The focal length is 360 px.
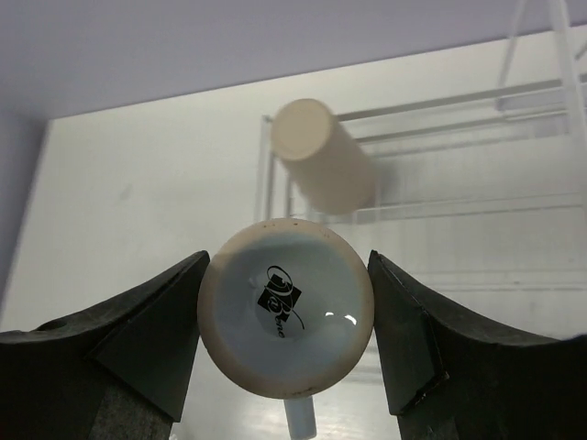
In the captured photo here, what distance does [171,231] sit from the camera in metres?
0.557

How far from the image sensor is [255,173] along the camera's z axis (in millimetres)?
529

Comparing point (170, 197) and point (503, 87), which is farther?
point (170, 197)

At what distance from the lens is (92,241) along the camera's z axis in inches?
24.20

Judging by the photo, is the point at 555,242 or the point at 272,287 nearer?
the point at 272,287

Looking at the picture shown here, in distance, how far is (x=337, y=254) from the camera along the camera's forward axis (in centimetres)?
13.6

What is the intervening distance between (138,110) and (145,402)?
66.6 centimetres

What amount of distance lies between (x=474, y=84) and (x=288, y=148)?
28.4 centimetres

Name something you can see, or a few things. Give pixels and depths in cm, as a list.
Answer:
- mug [286, 316]: 14.0 cm

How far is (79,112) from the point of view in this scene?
711 millimetres

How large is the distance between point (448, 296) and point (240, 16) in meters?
0.417

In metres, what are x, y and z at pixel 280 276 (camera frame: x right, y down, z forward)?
(-0.008, 0.023, 0.141)

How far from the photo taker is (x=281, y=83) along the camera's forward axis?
554 mm

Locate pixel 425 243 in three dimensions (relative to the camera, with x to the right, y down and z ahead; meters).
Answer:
(0.145, 0.030, 0.419)

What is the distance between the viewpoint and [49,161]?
71.5cm

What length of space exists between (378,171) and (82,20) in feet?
1.435

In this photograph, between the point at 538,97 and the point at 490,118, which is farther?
the point at 490,118

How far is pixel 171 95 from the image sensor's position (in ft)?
2.067
